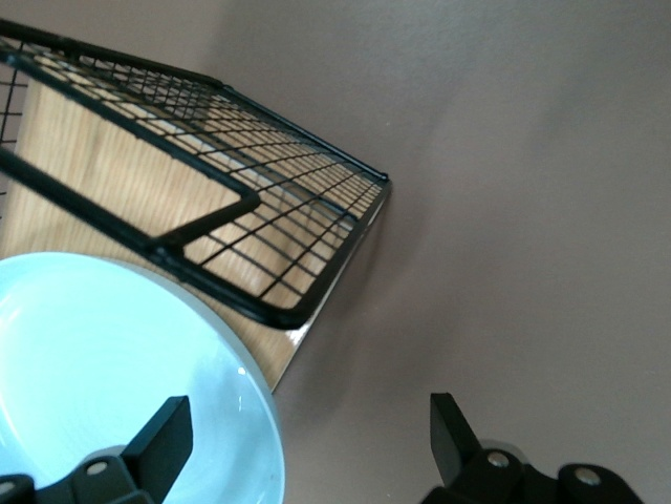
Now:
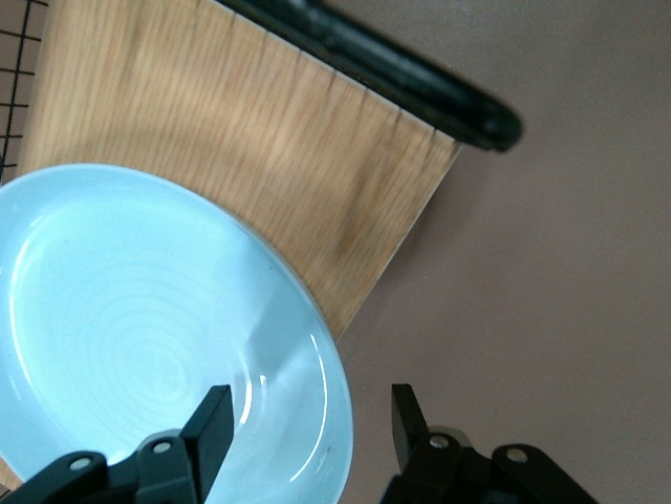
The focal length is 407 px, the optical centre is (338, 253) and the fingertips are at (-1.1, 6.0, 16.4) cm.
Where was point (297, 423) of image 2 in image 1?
[244, 456]
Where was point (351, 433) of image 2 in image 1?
[284, 464]
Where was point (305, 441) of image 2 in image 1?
[251, 471]
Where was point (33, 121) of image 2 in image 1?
[10, 206]
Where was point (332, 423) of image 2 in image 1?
[271, 457]
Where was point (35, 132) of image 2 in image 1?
[12, 215]
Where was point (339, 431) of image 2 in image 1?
[277, 462]
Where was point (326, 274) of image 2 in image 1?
[260, 335]
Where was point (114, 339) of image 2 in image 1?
[86, 387]
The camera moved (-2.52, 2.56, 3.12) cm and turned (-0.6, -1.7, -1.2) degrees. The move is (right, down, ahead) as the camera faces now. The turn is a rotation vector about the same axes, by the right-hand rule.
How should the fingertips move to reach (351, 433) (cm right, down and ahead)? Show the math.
Same point in image 1: (284, 464)
Lens distortion: small
Without the rotation = (284, 464) rotated by (0.6, 1.7, 1.2) degrees = (292, 457)
Shift in x = 292 - 351 = -59 px
Pixels from centre = 292 - 338 = -46 px
Depth = (focal length * move right - pixels from centre * move ahead) / shift = (407 * (-2.52) - (-46) * 3.12) / (-59) = (-1025.64 - (-143.52)) / (-59) = -882.12 / (-59) = 15.0 cm
Right of the camera = (x - centre x) * depth / focal length = (351 - 338) * 15.0 / 407 = 0.5 cm
Down from the camera = (y - centre y) * depth / focal length = (433 - 253) * 15.0 / 407 = 6.6 cm
From the fingertips = (right, down, depth) - fingertips = (0.5, 6.6, 15.0) - (-1.1, 6.0, 16.4) = (1.6, 0.6, -1.4) cm
If I closed now, would that point be between the fingertips? yes
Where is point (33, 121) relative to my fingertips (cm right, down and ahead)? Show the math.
Same point in image 1: (10, 206)
Lens distortion: small
Without the rotation = (10, 206) rotated by (0.6, 1.7, 1.2) degrees = (30, 196)
Shift in y = 196 - 121 = 75 px
Pixels from centre = 196 - 253 = -57 px
Depth = (focal length * move down - pixels from centre * move ahead) / shift = (407 * 2.56 - (-57) * 3.12) / 75 = (1041.92 - (-177.84)) / 75 = 1219.76 / 75 = 16.3 cm
Right of the camera ~ -12.4 cm
Down from the camera ~ -5.4 cm
From the fingertips = (right, down, depth) - fingertips = (-12.4, -5.4, 16.3) - (-1.1, 6.0, 16.4) = (-11.3, -11.4, -0.1) cm
If I closed now, would that point be between the fingertips? no
